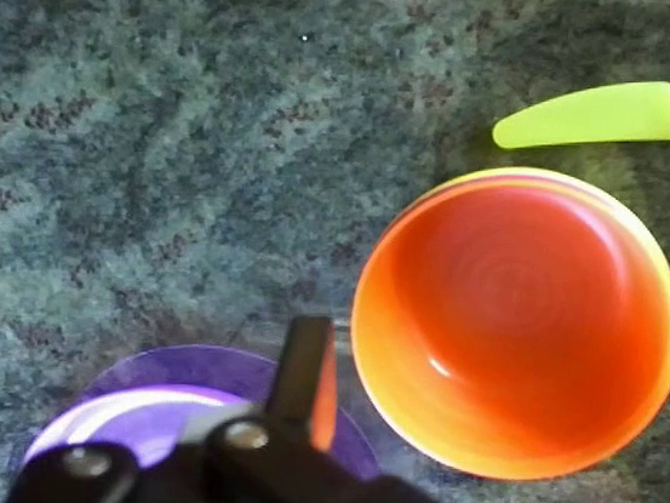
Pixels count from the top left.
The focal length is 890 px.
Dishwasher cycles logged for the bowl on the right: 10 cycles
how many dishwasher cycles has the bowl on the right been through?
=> It has been through 10 cycles.
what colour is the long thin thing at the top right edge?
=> It's lime green.
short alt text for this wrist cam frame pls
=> Gripper over tableware on mottled surface
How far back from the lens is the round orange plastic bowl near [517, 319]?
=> Roughly 374 mm from the viewpoint.
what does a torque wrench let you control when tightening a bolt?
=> It lets you control how much torque is applied to the bolt.
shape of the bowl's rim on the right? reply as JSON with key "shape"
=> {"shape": "circle"}
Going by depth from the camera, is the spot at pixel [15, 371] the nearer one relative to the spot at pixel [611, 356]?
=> no
